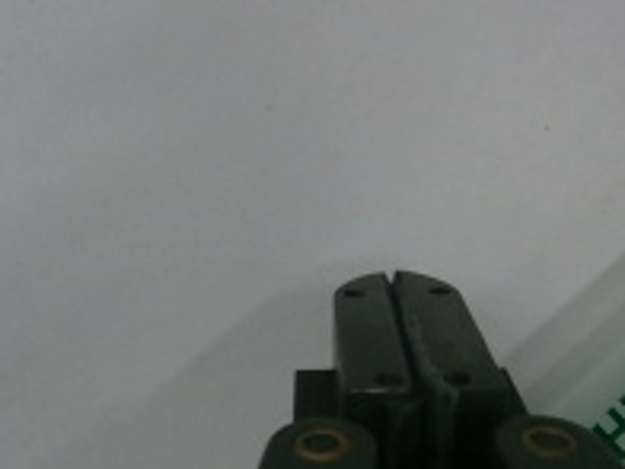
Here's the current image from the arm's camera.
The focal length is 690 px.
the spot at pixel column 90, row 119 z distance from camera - 14 cm
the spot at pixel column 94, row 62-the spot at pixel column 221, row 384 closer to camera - the spot at pixel column 221, row 384
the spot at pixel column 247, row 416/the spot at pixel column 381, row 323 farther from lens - the spot at pixel column 247, row 416
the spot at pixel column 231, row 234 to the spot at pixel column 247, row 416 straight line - 3 cm
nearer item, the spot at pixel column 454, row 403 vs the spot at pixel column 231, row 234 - the spot at pixel column 454, row 403
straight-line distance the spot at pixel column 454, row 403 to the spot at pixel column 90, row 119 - 10 cm
